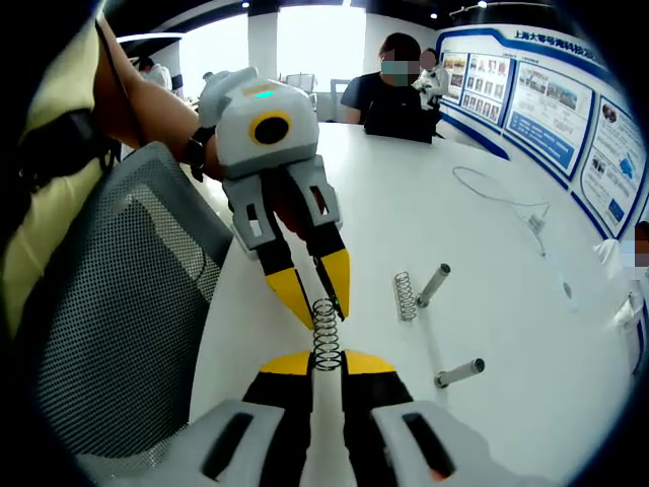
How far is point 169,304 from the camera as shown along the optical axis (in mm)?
168

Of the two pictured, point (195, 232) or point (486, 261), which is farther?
point (486, 261)

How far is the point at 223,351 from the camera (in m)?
0.16

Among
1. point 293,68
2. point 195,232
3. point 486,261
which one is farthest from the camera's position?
point 293,68

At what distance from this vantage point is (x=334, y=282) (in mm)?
149

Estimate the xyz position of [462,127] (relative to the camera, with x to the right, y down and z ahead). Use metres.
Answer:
(2.195, -2.015, 2.533)

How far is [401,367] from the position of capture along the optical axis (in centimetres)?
16.2

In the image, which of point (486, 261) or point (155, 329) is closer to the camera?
point (155, 329)

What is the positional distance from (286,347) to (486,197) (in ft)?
1.62

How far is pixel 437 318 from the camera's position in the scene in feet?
0.64

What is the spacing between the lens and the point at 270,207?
159 mm

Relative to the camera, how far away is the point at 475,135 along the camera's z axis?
228.3 centimetres

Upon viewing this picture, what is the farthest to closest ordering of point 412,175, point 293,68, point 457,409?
point 293,68 > point 412,175 > point 457,409

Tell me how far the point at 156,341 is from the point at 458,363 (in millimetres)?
291

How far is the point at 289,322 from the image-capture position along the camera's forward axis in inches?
7.49

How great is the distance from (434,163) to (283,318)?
0.50m

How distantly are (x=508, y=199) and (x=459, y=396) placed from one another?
0.51 meters

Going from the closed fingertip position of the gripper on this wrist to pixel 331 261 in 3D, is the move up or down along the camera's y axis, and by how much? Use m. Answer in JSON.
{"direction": "up", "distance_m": 0.055}

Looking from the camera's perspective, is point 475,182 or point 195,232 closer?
point 195,232

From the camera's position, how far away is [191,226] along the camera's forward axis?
0.21m

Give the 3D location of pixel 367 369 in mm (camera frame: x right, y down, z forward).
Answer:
(17, 51, 81)

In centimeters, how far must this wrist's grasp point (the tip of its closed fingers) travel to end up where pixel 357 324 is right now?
7.0

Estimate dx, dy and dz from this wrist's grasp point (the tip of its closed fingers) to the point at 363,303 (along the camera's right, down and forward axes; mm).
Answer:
(31, -9, 81)

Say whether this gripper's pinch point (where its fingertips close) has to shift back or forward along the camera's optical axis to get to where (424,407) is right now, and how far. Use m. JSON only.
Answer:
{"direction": "back", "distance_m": 0.076}

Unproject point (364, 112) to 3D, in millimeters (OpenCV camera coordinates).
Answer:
(171, -652, 840)

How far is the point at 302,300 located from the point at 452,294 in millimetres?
177

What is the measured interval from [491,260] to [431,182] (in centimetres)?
21.3
